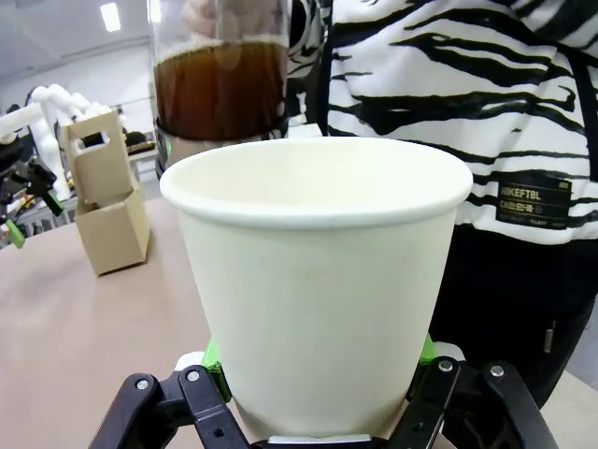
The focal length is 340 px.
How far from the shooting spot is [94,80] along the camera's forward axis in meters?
4.87

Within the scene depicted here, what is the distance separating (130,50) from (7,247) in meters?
5.90

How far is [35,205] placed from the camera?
5.683 ft

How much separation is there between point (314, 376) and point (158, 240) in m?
0.52

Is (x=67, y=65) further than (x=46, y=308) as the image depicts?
Yes

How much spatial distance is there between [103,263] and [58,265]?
15.5 cm

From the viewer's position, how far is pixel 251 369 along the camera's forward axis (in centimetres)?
8.2

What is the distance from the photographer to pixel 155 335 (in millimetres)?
304

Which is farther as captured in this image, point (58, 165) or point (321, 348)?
point (58, 165)

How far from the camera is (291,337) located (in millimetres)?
71

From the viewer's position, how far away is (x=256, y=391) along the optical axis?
8.6 cm

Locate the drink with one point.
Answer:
[220,89]

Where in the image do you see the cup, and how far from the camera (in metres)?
[322,282], 0.063 metres

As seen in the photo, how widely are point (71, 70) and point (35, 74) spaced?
2.426 ft

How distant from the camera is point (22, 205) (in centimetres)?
174.2

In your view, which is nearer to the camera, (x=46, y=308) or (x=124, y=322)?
(x=124, y=322)

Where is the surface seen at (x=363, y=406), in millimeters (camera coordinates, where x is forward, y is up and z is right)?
(85, -48, 18)

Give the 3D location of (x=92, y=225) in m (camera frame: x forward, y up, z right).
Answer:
(0.410, 0.009, -0.285)

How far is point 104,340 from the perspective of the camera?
0.984ft
